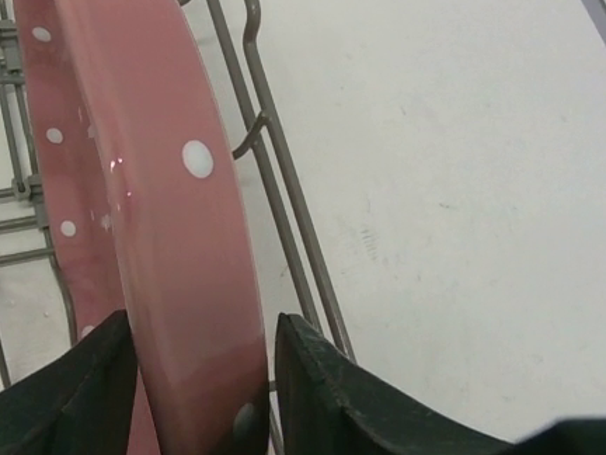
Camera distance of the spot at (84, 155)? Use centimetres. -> Looks like 22.9 centimetres.
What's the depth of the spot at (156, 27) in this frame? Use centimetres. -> I'd say 11.5 centimetres.
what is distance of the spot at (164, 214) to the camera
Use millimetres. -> Around 104 millimetres.
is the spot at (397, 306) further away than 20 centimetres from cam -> Yes.
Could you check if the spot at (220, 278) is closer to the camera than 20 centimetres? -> Yes.
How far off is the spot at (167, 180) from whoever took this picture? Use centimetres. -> Close to 10.6 centimetres.
